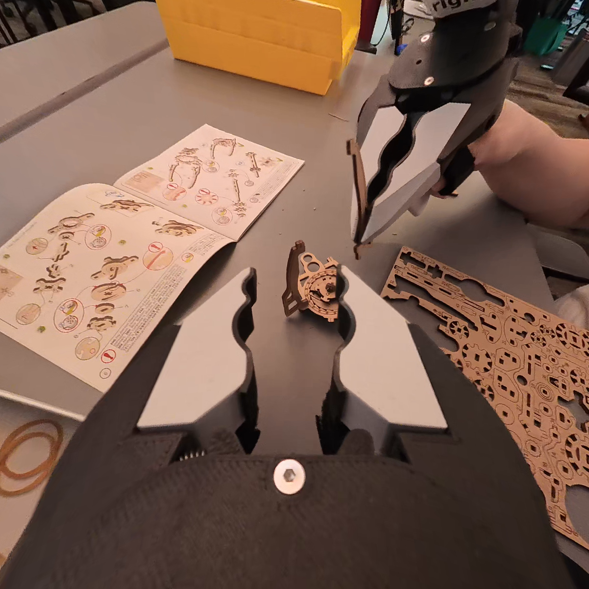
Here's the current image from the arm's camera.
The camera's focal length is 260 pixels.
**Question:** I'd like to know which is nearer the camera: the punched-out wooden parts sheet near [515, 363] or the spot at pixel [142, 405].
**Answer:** The spot at pixel [142, 405]

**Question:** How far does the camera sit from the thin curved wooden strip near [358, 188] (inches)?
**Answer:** Around 6.5 in

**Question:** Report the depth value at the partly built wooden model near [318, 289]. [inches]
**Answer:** Around 8.1 in

